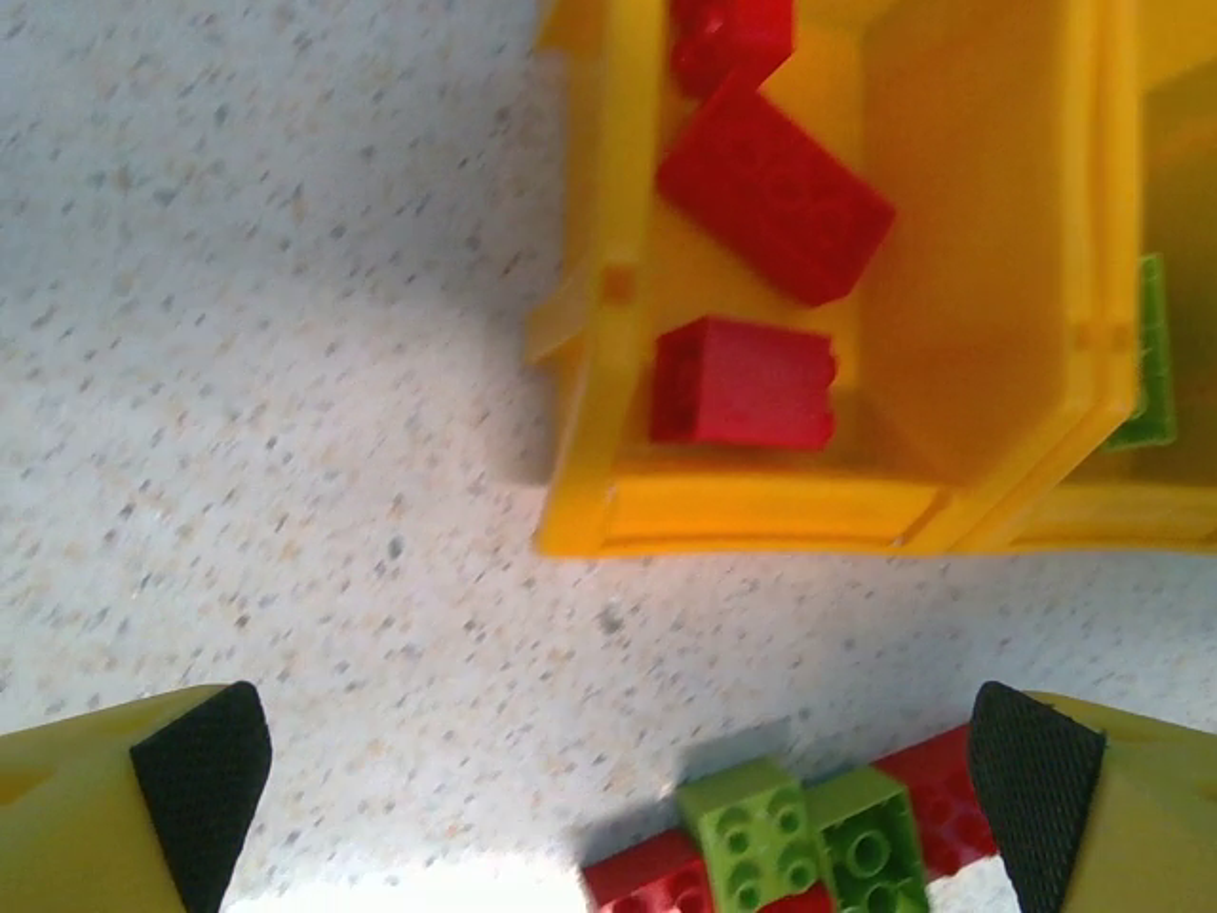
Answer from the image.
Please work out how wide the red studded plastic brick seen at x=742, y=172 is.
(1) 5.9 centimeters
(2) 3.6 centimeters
2
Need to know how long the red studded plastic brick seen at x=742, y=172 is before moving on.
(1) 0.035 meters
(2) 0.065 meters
2
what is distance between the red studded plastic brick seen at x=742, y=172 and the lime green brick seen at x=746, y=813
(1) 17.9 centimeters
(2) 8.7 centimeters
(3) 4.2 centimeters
1
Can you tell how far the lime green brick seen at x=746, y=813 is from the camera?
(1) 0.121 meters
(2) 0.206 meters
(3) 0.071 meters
2
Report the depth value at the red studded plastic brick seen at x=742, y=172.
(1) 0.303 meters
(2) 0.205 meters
2
